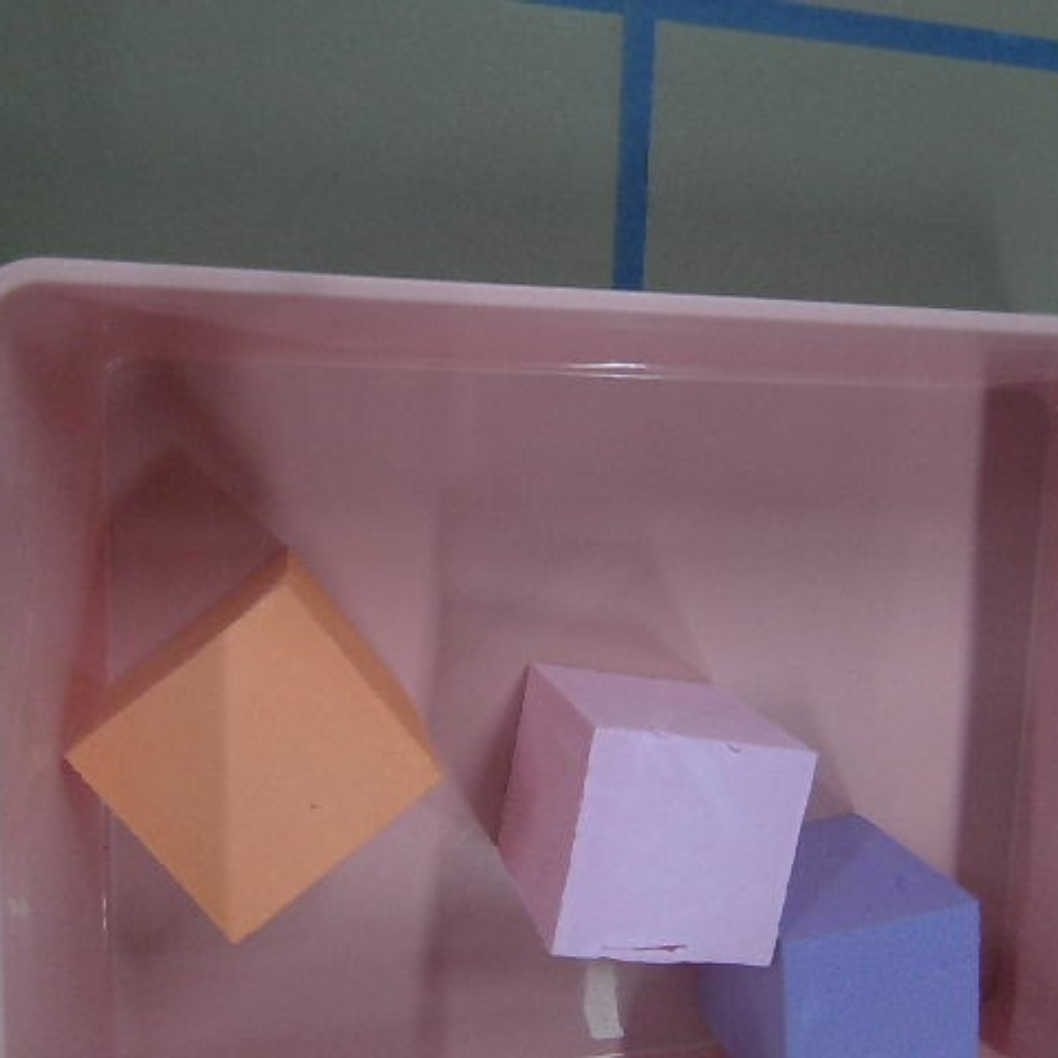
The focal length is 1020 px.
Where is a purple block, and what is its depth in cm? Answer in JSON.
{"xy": [655, 794], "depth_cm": 26.0}
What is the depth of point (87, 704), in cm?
26.0
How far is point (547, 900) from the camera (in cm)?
26.7
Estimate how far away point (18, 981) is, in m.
0.202
